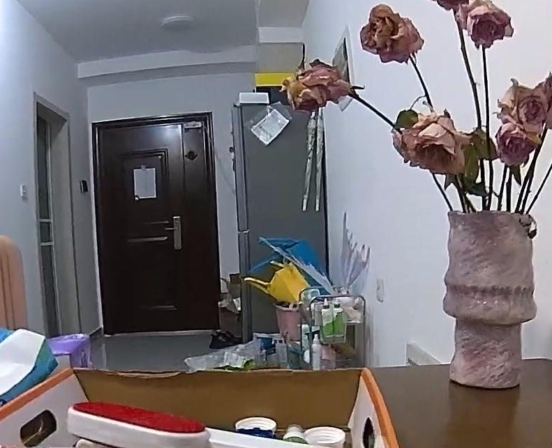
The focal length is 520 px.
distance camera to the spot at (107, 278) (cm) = 492.0
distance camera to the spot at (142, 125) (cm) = 498.7
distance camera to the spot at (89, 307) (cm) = 462.8
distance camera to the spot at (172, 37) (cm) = 437.3
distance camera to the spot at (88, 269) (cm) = 465.5
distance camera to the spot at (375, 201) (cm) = 215.2
